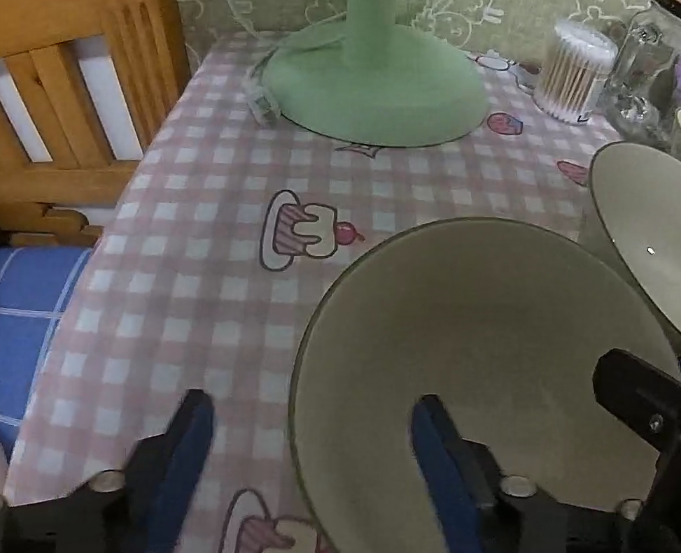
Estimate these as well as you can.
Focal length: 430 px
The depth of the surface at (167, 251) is 20.9 cm.
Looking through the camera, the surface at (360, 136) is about 26.4 cm away.
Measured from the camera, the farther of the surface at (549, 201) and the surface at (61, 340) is the surface at (549, 201).
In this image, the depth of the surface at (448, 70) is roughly 29.4 cm.
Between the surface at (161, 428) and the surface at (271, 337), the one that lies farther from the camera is the surface at (271, 337).
